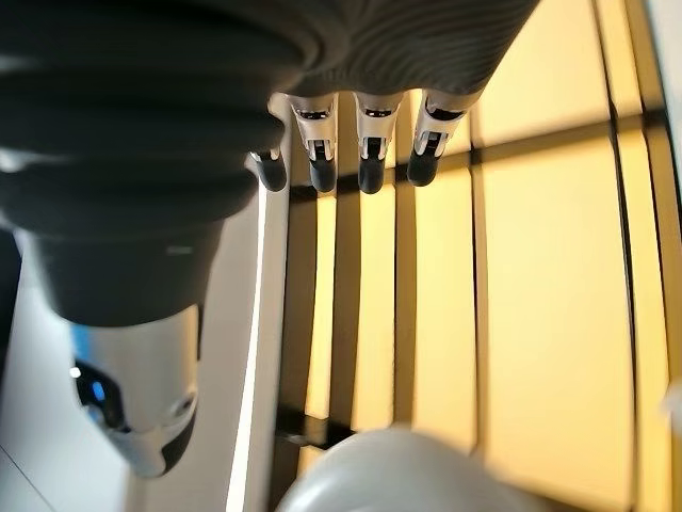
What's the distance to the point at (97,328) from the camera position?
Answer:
6.1 cm
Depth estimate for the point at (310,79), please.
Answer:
8.8 cm
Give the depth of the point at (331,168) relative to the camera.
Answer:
18.0 cm
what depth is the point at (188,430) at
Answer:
8.0 cm
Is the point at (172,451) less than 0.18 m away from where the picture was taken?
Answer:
yep
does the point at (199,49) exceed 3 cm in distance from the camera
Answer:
yep
